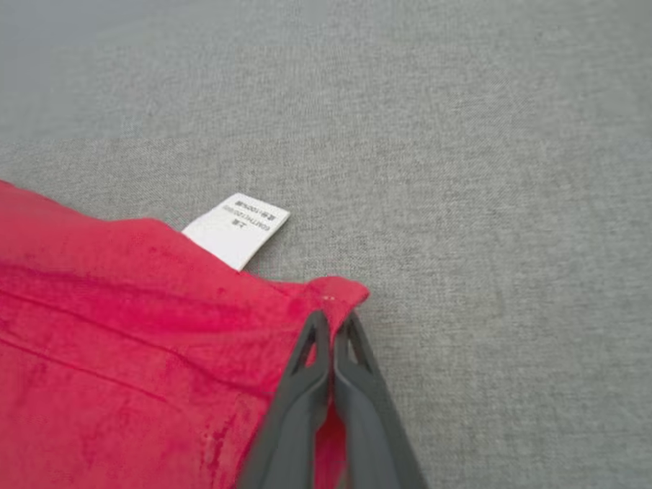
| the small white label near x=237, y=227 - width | 2.6 centimetres |
